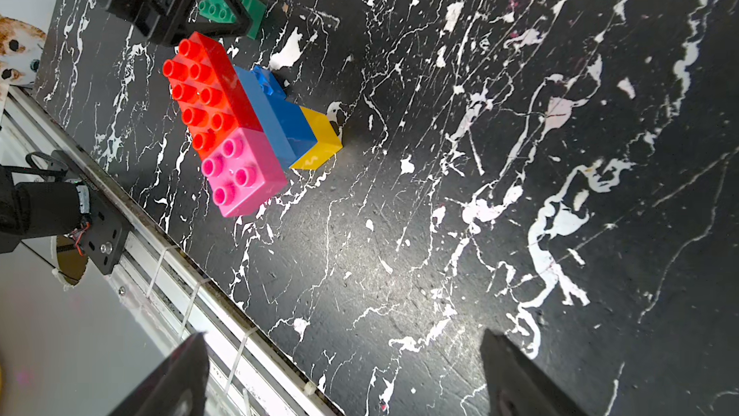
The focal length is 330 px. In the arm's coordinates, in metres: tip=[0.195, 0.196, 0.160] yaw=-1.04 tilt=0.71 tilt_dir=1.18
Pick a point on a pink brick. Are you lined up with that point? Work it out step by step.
Pink brick: pixel (244, 172)
Where the gripper would land, going straight down: (451, 258)
Gap right in the picture ≈ -0.078 m
Gap up in the picture ≈ 0.051 m
Picture right, in the arm's axes = (cos(yaw), sin(yaw)) = (cos(-1.04), sin(-1.04)) = (0.506, -0.862)
Picture up, in the arm's axes = (-sin(yaw), cos(yaw)) = (0.862, 0.506)
Move = gap right * picture right + gap up * picture up = -0.078 * (0.506, -0.862) + 0.051 * (0.862, 0.506) = (0.004, 0.093) m
New position = tip + move = (0.195, 0.196) + (0.004, 0.093) = (0.199, 0.289) m
Distance to move = sqrt(0.004^2 + 0.093^2) = 0.093 m
Lined up (within 0.02 m)? 0.093 >= 0.02, so no
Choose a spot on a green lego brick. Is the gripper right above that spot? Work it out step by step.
Green lego brick: pixel (214, 9)
Where the gripper would land, going straight down: (451, 258)
Gap right in the picture ≈ -0.161 m
Gap up in the picture ≈ 0.171 m
Picture right, in the arm's axes = (cos(yaw), sin(yaw)) = (cos(-1.04), sin(-1.04)) = (0.506, -0.862)
Picture up, in the arm's axes = (-sin(yaw), cos(yaw)) = (0.862, 0.506)
Move = gap right * picture right + gap up * picture up = -0.161 * (0.506, -0.862) + 0.171 * (0.862, 0.506) = (0.066, 0.225) m
New position = tip + move = (0.195, 0.196) + (0.066, 0.225) = (0.261, 0.421) m
Distance to move = sqrt(0.066^2 + 0.225^2) = 0.234 m
Lined up (within 0.02 m)? 0.234 >= 0.02, so no
